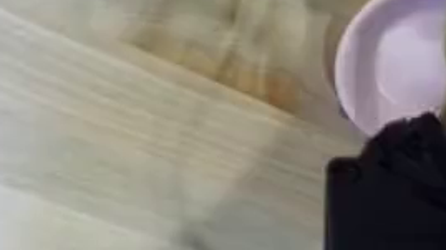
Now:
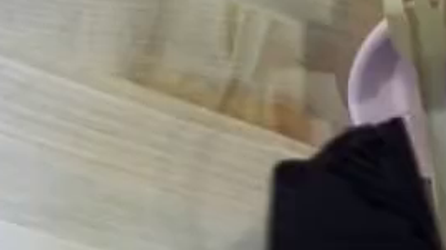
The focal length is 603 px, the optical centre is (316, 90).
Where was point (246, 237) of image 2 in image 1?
[228, 205]
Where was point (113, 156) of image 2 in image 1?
[112, 120]
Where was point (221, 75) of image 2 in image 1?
[221, 46]
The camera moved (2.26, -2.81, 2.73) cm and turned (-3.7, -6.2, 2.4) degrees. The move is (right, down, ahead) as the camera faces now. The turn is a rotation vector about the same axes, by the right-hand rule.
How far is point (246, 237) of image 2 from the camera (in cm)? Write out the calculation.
Same point in image 1: (228, 205)
Lens distortion: small
With the camera's turn undone = (228, 205) rotated by (3.7, 6.2, -2.4) degrees = (298, 166)
Disparity in y = 166 - 237 = -71 px
Pixels from centre = 166 - 90 = 76 px
Depth = (focal length * move down - pixels from centre * move ahead) / disparity = (603 * (-2.81) - 76 * 2.73) / (-71) = (-1694.43 - 207.48) / (-71) = -1901.91 / (-71) = 26.8 cm
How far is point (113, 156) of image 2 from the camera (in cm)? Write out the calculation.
Same point in image 1: (112, 120)
Lens distortion: small
With the camera's turn undone = (112, 120) rotated by (3.7, 6.2, -2.4) degrees = (183, 88)
Disparity in x = 183 - 113 = 70 px
Pixels from centre = 183 - 316 = -133 px
Depth = (focal length * move right - pixels from centre * move ahead) / disparity = (603 * 2.26 - (-133) * 2.73) / 70 = (1362.78 - (-363.09)) / 70 = 1725.87 / 70 = 24.7 cm
